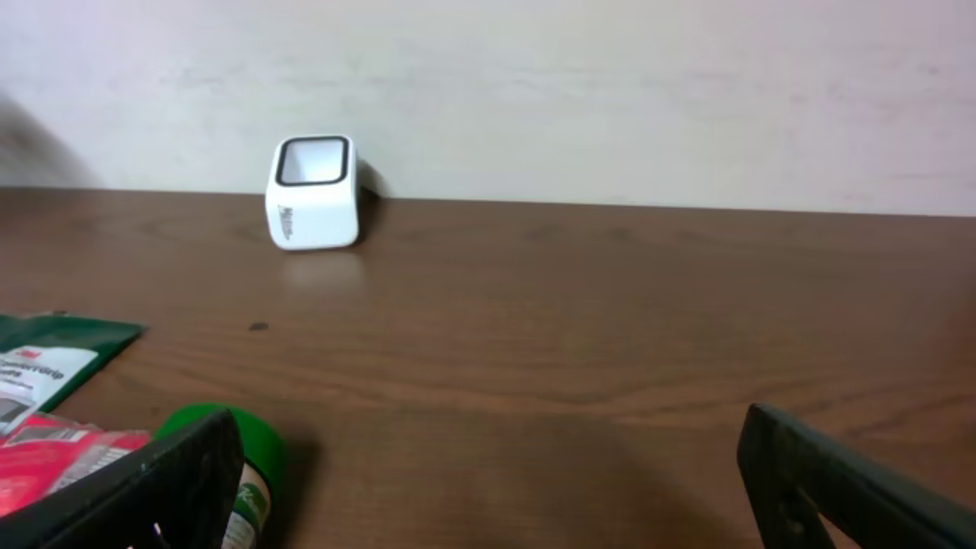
Which side of the scanner do I nudge, left or right, so it ends up farther from the middle of the image?
Right.
If you read the photo like a line of Hebrew text, does the green-lidded jar come after or before the middle?
After.
If the lens is focused on the scanner, should I tell the photographer to turn the focus farther or nearer to sharpen the green-lidded jar?
Nearer.
To push the green-lidded jar off the nearer of the photo's left and right edges, which side of it do I poke, right or left?
Right.
